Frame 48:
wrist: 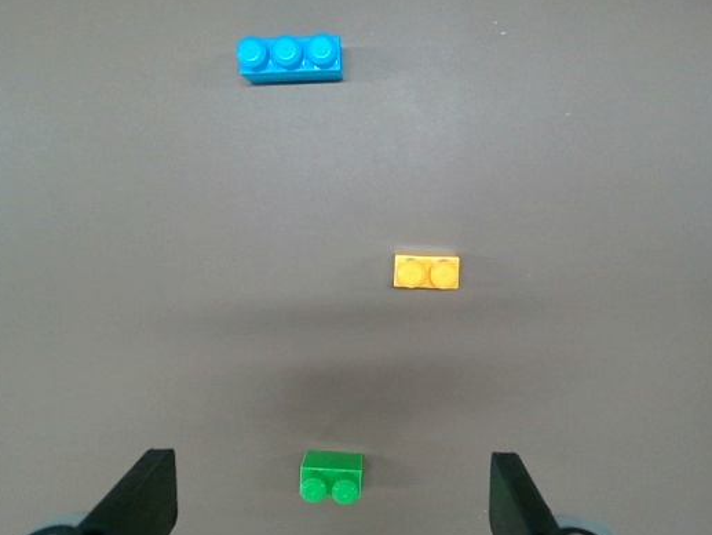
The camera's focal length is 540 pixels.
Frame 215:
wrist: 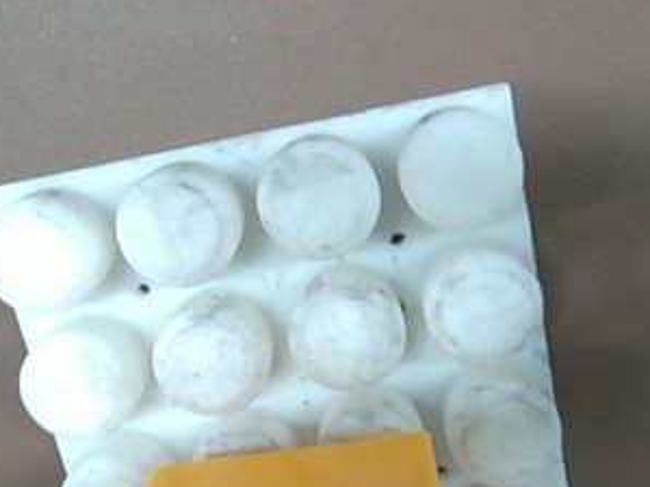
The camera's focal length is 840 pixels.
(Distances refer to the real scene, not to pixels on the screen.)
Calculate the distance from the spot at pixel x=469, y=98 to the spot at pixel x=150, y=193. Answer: The vector from the spot at pixel x=469, y=98 to the spot at pixel x=150, y=193 has a length of 7.8 cm.
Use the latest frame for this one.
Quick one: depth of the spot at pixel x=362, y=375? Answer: The spot at pixel x=362, y=375 is at a depth of 19.5 cm.
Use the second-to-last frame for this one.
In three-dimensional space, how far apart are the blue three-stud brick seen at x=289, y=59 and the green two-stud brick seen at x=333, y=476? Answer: The straight-line distance between the blue three-stud brick seen at x=289, y=59 and the green two-stud brick seen at x=333, y=476 is 40.9 cm.
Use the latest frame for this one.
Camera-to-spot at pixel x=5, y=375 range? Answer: The spot at pixel x=5, y=375 lies at roughly 21.9 cm from the camera.
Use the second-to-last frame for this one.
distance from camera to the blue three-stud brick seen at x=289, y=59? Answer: Measured from the camera, the blue three-stud brick seen at x=289, y=59 is 48.4 cm away.
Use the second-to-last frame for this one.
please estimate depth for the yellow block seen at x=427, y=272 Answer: The camera sees the yellow block seen at x=427, y=272 at a depth of 50.9 cm.
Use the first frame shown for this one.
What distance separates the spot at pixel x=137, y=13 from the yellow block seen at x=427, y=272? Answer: distance from the spot at pixel x=137, y=13 to the yellow block seen at x=427, y=272 is roughly 38.2 cm
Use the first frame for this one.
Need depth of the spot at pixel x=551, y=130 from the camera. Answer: The spot at pixel x=551, y=130 appears at a camera distance of 52.7 cm.
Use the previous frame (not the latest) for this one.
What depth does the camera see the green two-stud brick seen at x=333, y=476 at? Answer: The green two-stud brick seen at x=333, y=476 appears at a camera distance of 54.8 cm.
